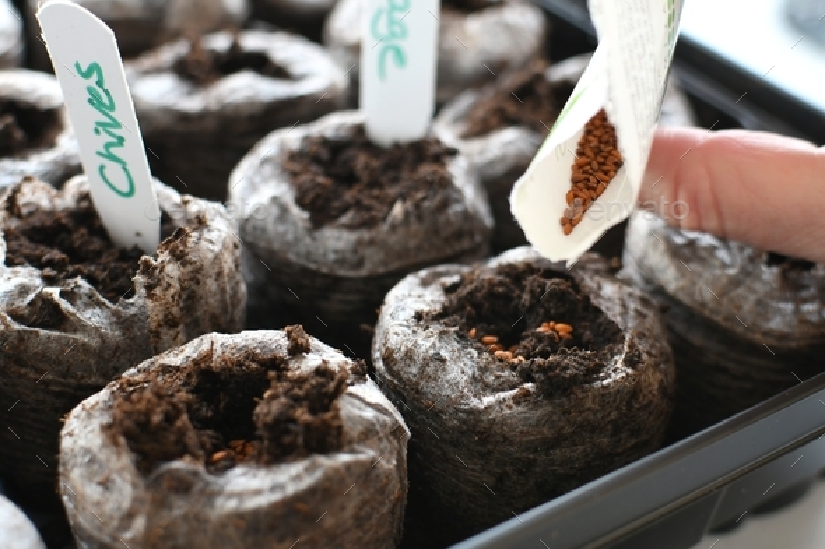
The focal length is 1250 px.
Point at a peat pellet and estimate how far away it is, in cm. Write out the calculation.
Position in the image: (518, 384)
Edges: (411, 449), (652, 306)
Size in the image = √((652 - 411)² + (449 - 306)²) = 280 px
Actual size ≈ 3.5 cm
Distance = focal length · actual size / size in the image = 1250 · 3.5 / 280 = 15.6 cm
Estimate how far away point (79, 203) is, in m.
0.172
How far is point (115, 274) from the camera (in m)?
0.162
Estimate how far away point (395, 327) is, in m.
0.160
